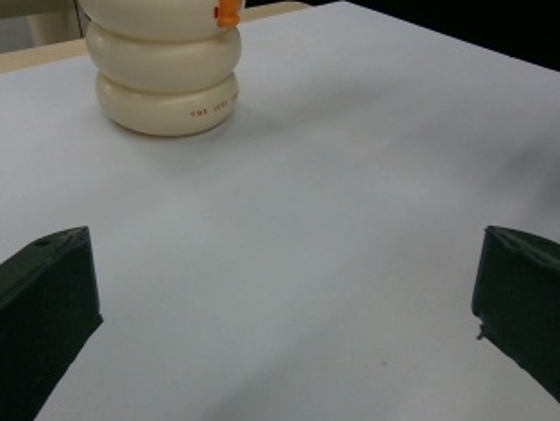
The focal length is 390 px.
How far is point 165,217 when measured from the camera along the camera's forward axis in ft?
0.71

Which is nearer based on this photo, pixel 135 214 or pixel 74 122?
pixel 135 214

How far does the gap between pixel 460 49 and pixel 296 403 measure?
47.1 cm

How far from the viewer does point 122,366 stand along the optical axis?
0.15 m

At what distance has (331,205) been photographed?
24.2 centimetres

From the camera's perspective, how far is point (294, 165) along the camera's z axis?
0.875 ft

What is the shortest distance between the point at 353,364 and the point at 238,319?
5.3 centimetres

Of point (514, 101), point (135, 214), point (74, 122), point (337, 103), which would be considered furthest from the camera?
point (514, 101)

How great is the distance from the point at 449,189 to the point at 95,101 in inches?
10.67

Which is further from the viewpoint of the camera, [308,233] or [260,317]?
[308,233]

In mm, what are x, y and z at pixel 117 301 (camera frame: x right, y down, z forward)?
(-75, 42, 173)

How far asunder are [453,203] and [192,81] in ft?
0.61

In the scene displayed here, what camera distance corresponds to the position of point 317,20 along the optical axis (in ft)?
1.62

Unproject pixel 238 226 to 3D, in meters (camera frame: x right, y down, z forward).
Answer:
(-0.024, 0.009, 0.219)

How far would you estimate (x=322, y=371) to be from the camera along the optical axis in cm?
16.3

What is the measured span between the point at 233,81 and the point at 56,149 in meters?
0.13

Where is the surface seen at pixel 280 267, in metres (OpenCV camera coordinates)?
(0.000, 0.029, 0.201)

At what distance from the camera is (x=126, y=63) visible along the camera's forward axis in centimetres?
23.6

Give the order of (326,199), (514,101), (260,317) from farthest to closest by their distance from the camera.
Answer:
(514,101), (326,199), (260,317)

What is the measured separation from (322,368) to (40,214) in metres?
0.17

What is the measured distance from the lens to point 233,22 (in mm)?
234

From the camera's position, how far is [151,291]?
18.0 centimetres

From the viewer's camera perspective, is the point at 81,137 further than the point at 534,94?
No
